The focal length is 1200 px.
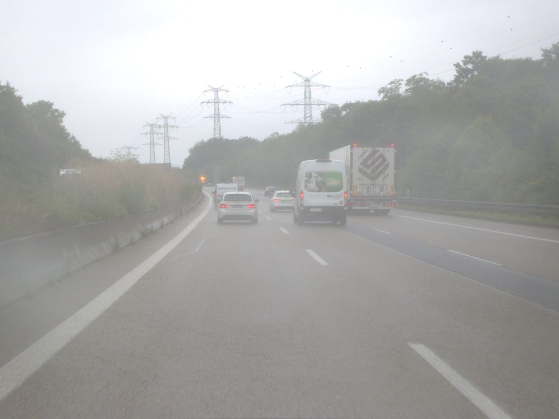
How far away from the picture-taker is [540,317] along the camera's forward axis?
14.1 meters

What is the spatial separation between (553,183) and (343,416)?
58.0 meters

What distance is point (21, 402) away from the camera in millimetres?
8524

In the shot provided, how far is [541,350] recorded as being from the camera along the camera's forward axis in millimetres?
11425

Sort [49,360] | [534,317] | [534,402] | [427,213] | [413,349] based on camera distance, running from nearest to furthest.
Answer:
[534,402], [49,360], [413,349], [534,317], [427,213]

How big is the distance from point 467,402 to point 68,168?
24.0 m

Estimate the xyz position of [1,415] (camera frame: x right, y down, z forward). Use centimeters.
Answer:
(-187, 138, 804)

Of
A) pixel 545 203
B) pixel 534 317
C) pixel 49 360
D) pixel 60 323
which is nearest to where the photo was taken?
pixel 49 360

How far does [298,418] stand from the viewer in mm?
7888

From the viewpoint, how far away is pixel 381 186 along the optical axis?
6634 cm

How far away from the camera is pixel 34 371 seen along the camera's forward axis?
982 cm

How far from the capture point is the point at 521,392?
29.7 ft

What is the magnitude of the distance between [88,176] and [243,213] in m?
18.6

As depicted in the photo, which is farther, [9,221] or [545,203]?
[545,203]

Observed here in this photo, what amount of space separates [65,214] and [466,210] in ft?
155

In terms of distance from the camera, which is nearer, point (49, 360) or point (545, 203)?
point (49, 360)

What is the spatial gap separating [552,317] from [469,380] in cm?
506

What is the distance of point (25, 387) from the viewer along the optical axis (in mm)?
9149

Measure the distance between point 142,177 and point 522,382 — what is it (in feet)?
103

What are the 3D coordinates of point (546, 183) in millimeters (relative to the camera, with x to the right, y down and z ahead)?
(14304, -1386, 64405)

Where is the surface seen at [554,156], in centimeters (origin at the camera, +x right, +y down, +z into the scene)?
(1571, -302, 6858)

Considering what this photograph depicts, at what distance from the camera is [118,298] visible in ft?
54.3

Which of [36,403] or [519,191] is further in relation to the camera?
[519,191]
